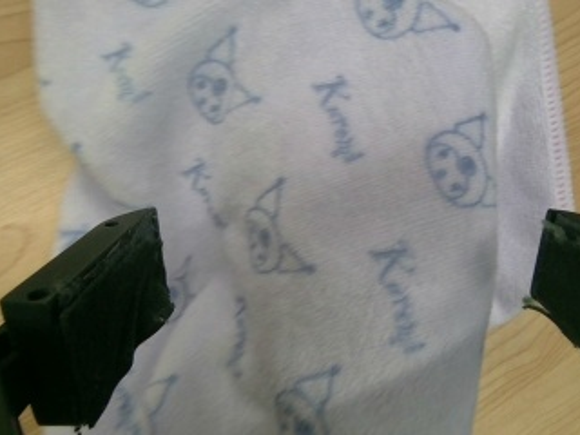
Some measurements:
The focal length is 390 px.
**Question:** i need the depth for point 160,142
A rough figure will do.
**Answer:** 6 inches

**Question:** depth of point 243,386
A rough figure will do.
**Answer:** 6 inches

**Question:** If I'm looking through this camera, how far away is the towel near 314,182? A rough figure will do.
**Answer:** 6 inches

